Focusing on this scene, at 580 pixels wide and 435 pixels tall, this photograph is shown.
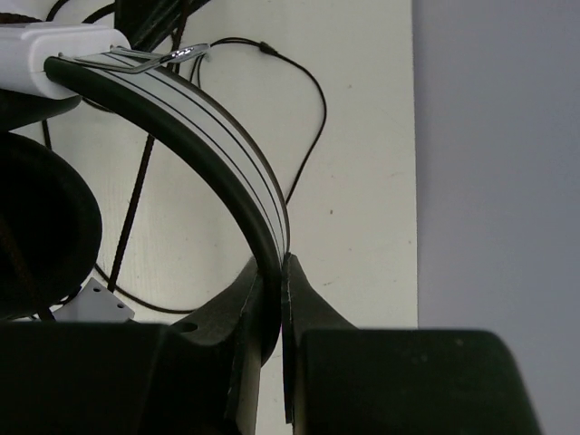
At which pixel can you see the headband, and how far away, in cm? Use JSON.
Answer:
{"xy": [217, 127], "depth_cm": 11.7}

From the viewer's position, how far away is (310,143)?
53.5 cm

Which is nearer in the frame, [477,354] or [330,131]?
[477,354]

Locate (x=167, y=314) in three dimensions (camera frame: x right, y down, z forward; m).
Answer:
(-0.145, 0.109, 0.418)

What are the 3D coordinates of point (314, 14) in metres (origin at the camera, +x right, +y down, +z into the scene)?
(0.036, -0.315, 0.533)

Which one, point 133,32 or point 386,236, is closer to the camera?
point 133,32

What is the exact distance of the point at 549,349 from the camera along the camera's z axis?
52.0cm

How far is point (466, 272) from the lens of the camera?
61.8 centimetres

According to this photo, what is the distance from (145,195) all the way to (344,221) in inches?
12.18

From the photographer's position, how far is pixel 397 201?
0.652 m

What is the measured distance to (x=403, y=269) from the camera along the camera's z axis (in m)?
0.666

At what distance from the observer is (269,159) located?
49.4 cm

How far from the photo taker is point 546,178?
512mm

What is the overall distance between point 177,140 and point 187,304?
0.364m

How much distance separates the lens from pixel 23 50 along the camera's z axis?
0.327ft

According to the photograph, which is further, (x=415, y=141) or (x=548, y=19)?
(x=415, y=141)

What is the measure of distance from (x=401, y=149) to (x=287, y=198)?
0.274m

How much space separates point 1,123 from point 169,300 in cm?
32.3
